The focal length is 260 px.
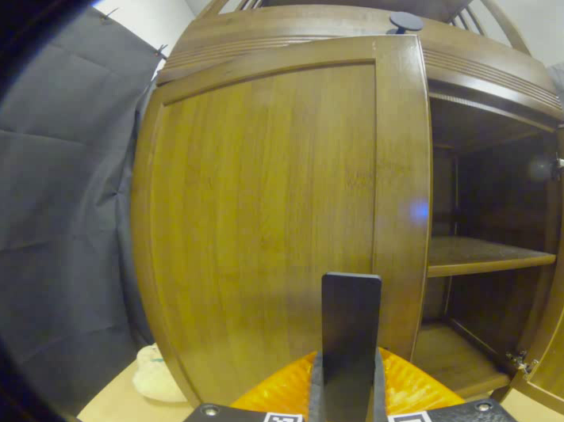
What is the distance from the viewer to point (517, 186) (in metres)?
0.335

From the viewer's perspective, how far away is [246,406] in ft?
0.255

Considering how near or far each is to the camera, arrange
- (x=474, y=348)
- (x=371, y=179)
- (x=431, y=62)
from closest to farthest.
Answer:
(x=371, y=179) → (x=431, y=62) → (x=474, y=348)

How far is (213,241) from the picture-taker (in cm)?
22.6

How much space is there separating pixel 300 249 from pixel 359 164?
8.4 centimetres

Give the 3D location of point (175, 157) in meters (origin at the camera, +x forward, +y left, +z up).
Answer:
(0.250, 0.115, 0.065)

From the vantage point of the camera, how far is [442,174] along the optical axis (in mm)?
570

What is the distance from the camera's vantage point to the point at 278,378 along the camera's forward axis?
0.106m

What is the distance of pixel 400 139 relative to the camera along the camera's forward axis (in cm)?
15.4

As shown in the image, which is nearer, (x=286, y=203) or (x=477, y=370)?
(x=286, y=203)

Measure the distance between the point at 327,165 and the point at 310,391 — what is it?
163 millimetres

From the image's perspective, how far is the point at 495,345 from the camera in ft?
1.073

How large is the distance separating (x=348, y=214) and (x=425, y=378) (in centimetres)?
12.9

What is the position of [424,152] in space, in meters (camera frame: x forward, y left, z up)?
(0.146, -0.093, 0.047)

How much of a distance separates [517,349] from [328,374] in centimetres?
47.8

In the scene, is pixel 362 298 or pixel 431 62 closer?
pixel 362 298

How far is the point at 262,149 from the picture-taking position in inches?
8.05

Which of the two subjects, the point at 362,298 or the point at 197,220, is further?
the point at 197,220

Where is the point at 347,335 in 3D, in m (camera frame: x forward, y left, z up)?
(0.115, -0.031, -0.074)

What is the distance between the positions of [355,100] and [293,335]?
0.730ft

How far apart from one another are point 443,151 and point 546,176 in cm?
32.7

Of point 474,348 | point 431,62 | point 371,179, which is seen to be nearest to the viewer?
point 371,179

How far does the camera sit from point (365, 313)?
11.3cm
